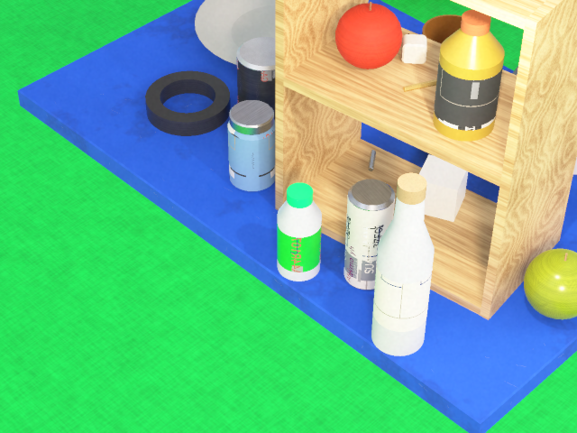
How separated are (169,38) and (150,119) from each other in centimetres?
20.0

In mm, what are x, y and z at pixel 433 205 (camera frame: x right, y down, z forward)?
(178, -14, 1583)

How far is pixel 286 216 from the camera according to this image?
147.3cm

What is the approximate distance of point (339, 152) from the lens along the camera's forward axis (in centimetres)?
167.4

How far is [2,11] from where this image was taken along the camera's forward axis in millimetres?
3596

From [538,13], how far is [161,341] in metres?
1.62

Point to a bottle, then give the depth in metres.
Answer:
(468, 80), 1.338 metres

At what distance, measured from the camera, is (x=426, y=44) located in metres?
1.52

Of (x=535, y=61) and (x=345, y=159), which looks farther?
(x=345, y=159)

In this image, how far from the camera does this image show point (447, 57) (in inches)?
52.73

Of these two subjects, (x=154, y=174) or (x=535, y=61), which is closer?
(x=535, y=61)

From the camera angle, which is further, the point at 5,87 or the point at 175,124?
the point at 5,87

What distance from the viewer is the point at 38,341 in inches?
105.74

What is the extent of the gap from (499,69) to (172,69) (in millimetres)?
629

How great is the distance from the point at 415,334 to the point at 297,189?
0.691 ft

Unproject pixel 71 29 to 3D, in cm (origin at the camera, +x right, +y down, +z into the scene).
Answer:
(-59.5, -51.3, 353.2)

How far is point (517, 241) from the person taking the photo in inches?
56.94

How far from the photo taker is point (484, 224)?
1586mm
